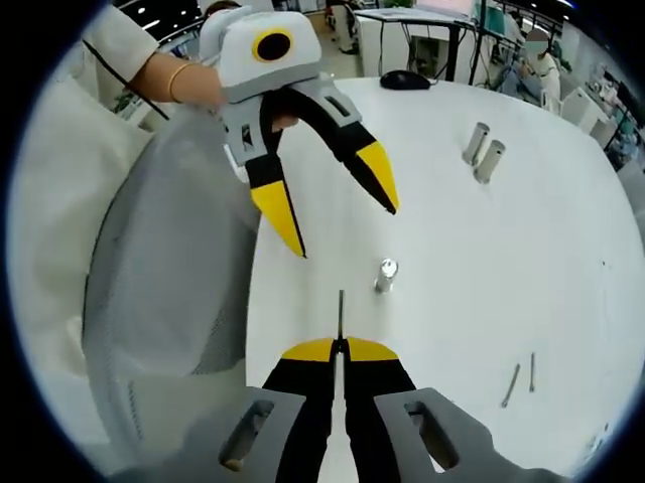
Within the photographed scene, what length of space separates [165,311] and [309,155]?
10.90 inches

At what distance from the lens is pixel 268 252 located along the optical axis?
23.3cm

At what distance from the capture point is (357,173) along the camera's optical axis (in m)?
0.140

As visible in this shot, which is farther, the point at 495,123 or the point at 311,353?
the point at 495,123

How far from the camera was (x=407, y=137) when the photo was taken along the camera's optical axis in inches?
10.85

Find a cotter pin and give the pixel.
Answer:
(342, 315)

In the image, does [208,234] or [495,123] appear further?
[495,123]

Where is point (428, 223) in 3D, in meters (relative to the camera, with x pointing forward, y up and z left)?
(0.218, 0.023, -0.104)

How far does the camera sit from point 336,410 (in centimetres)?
15.8

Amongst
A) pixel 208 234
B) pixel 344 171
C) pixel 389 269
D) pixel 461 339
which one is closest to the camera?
pixel 389 269

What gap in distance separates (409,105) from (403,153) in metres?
0.147

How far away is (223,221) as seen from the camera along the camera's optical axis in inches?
9.96

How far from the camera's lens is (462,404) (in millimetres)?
137

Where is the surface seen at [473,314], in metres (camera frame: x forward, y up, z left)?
(0.172, -0.069, -0.139)

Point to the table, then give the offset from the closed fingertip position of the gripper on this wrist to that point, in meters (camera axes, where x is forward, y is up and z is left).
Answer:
(484, 262), offset (0.065, 0.043, -0.159)

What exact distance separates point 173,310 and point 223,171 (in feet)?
0.617

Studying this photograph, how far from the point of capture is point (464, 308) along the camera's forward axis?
17.7 cm

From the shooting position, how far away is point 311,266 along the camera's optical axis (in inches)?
8.62

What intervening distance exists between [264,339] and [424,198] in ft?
0.772
